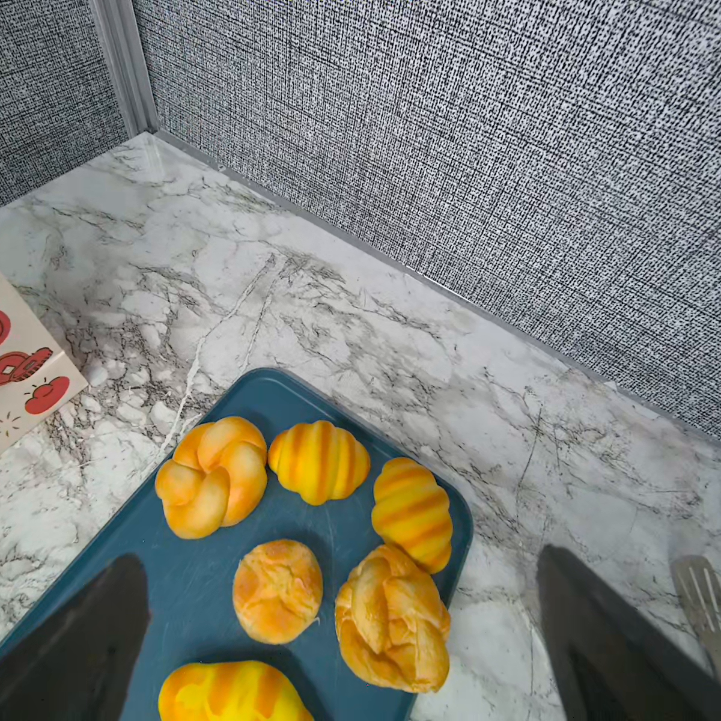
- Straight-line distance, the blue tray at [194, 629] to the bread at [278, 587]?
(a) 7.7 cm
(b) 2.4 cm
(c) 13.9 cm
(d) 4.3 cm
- (a)
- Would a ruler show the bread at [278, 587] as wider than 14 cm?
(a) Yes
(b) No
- (b)
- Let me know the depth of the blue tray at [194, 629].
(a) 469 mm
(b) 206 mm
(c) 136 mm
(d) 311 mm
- (d)
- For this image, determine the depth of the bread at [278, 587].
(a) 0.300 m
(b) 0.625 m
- (a)
